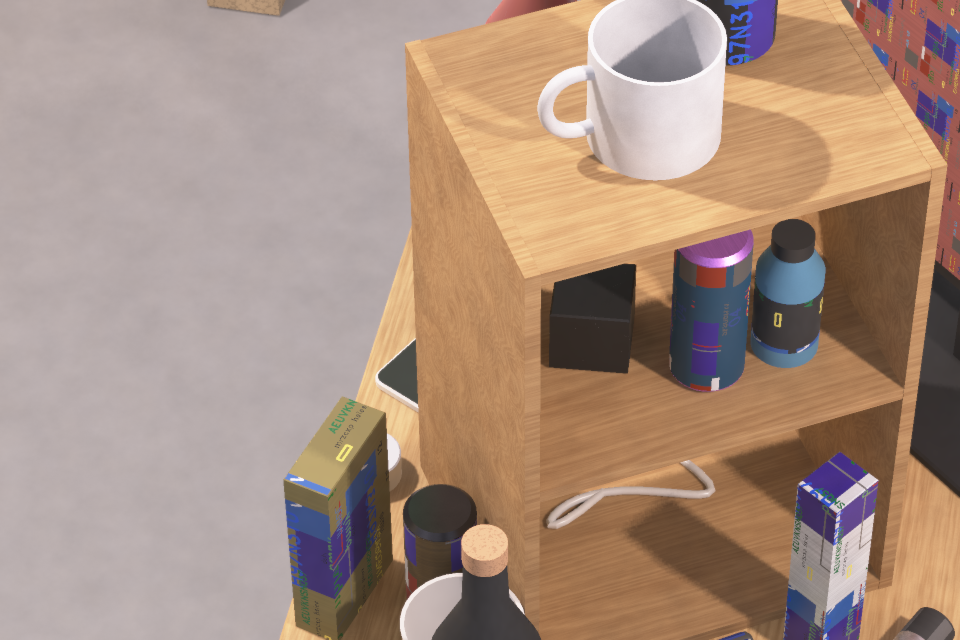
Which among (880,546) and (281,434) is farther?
(281,434)

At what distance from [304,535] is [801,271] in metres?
0.41

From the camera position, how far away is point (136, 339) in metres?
3.54

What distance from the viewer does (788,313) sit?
7.442ft

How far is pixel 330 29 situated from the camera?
3877 mm

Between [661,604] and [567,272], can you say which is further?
[661,604]

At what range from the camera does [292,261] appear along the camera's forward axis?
3.62m

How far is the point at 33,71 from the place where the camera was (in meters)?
3.83

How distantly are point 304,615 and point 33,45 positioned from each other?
1585 mm

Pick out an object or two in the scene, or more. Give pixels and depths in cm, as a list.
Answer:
- can (711,311): 223.0 cm
- mug (644,111): 208.8 cm

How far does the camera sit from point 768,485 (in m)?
2.52

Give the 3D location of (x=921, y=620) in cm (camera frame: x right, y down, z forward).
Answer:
(32.3, 22.0, 240.2)

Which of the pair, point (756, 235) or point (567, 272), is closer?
point (567, 272)

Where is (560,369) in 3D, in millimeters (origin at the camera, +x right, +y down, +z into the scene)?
(57, 35, 2311)

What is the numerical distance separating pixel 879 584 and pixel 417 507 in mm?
367

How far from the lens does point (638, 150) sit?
2.12m

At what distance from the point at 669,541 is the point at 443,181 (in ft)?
1.33

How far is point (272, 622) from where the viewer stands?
3282 millimetres
